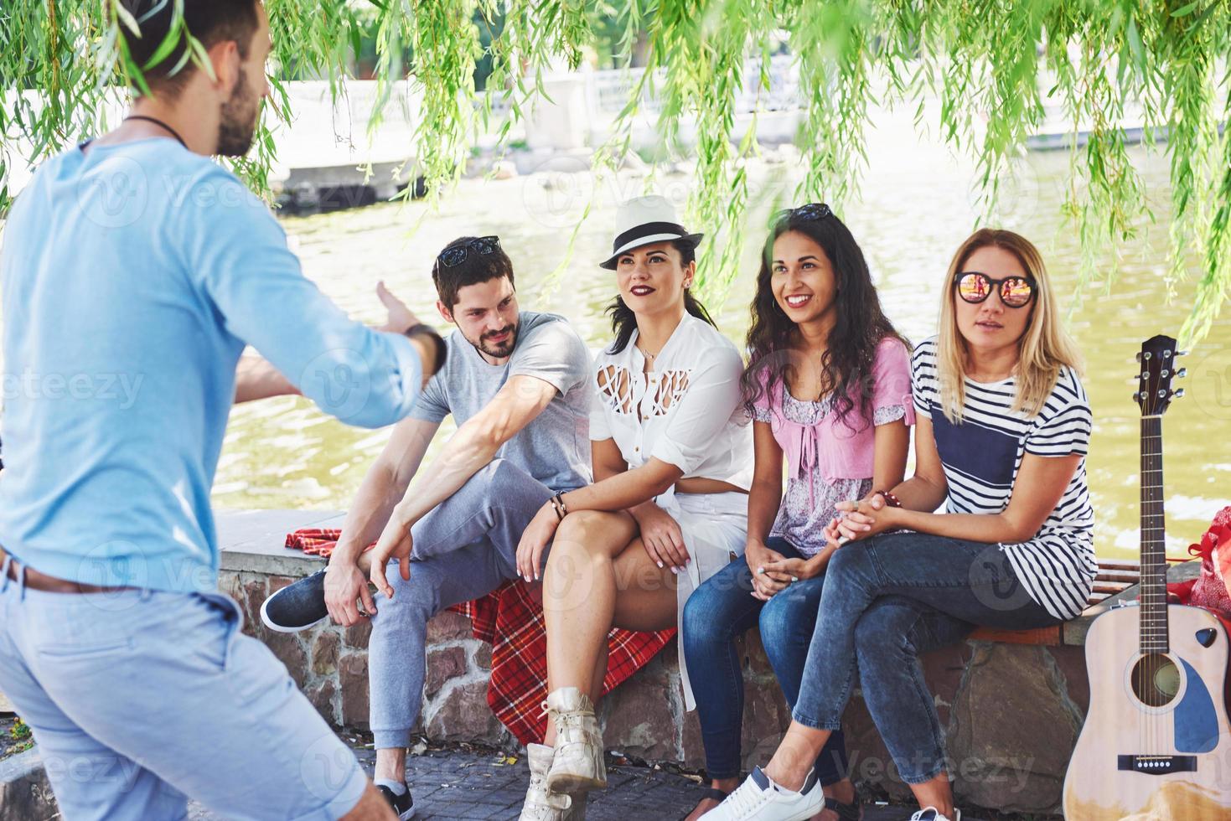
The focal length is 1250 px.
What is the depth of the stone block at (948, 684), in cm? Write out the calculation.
Edge pixels: (968, 642), (941, 723)
Physical size ≈ 22.7 cm
Size in the image = √((968 − 941)² + (723 − 642)²) = 85 px
Distance from the camera = focal length × physical size ÷ size in the image = 1250 × 22.7 ÷ 85 = 333.8 cm
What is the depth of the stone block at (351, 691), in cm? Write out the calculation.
Edge pixels: (353, 653), (357, 728)
Physical size ≈ 25.2 cm
Size in the image = √((357 − 353)² + (728 − 653)²) = 75 px
Distance from the camera = focal length × physical size ÷ size in the image = 1250 × 25.2 ÷ 75 = 420.0 cm
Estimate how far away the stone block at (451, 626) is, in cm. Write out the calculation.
Edge pixels: (428, 628), (470, 628)
Physical size ≈ 13.7 cm
Size in the image = 470 − 428 = 42 px
Distance from the camera = focal length × physical size ÷ size in the image = 1250 × 13.7 ÷ 42 = 407.7 cm
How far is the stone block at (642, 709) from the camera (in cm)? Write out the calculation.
Edge pixels: (660, 655), (659, 761)
Physical size ≈ 31.7 cm
Size in the image = √((660 − 659)² + (761 − 655)²) = 106 px
Distance from the camera = focal length × physical size ÷ size in the image = 1250 × 31.7 ÷ 106 = 373.8 cm
